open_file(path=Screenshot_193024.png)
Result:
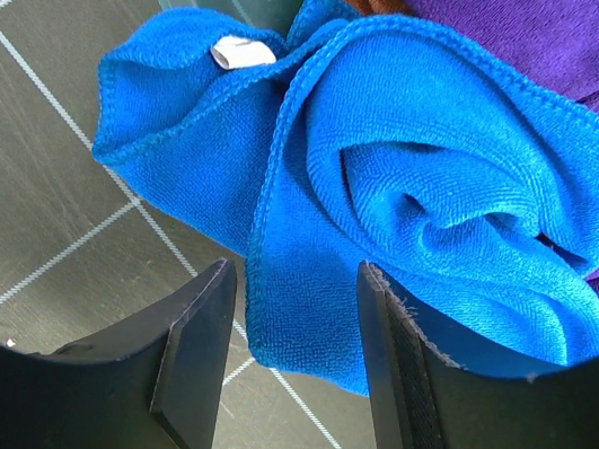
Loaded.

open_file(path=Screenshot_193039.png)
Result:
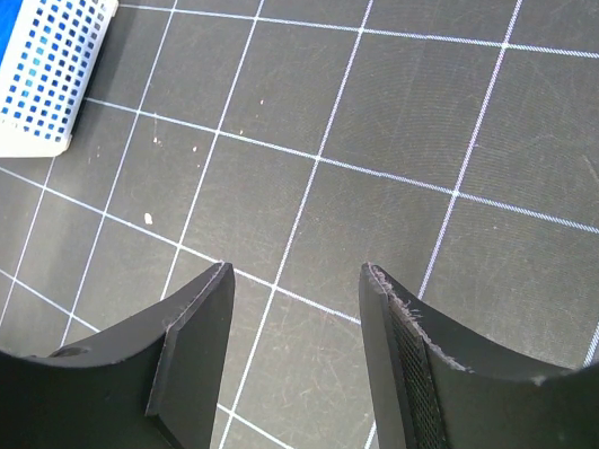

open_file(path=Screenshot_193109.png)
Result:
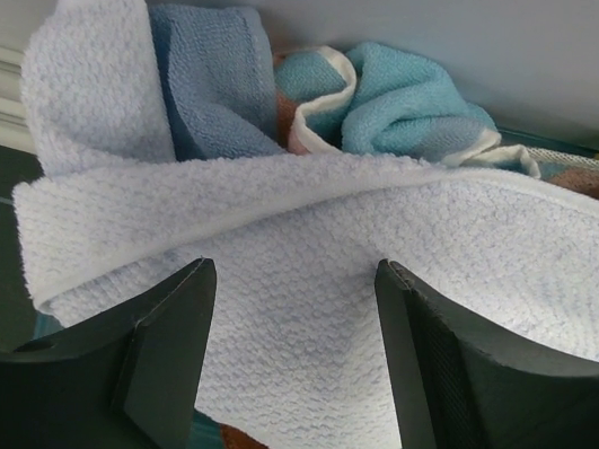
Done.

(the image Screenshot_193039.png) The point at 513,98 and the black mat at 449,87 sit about 0.044 m from each other.
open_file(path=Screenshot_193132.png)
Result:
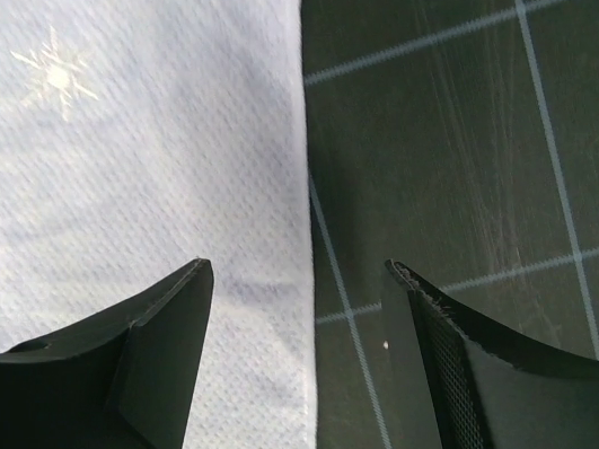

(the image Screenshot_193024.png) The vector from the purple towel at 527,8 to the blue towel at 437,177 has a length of 0.072 m.
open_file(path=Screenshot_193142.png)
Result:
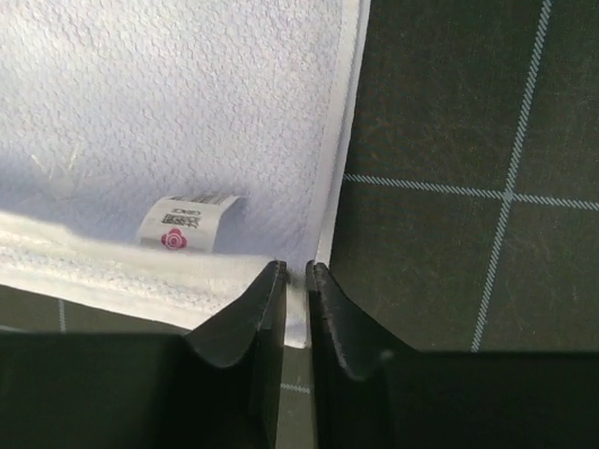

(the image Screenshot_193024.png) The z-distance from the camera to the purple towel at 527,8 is 0.151 m.
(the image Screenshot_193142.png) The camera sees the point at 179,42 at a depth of 0.188 m.
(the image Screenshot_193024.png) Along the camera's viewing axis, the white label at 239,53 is 0.150 m out.
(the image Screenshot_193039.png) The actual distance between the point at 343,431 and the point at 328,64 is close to 0.282 m.
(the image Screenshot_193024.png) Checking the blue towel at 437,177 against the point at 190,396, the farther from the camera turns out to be the blue towel at 437,177.
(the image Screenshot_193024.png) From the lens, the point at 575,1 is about 0.150 m away.
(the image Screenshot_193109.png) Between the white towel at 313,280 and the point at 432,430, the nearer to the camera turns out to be the point at 432,430.
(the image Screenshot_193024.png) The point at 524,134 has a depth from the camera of 0.161 m.
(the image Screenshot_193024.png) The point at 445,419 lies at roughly 0.062 m from the camera.
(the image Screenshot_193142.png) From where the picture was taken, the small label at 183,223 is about 0.183 m away.
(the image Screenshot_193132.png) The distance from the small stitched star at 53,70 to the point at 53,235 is 0.081 m.
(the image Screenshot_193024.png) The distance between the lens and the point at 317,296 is 0.151 m.
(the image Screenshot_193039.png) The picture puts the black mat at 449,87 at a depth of 0.314 m.
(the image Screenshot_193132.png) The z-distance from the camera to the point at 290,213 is 0.206 m.
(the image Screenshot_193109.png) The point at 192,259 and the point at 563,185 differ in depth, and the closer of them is the point at 192,259.
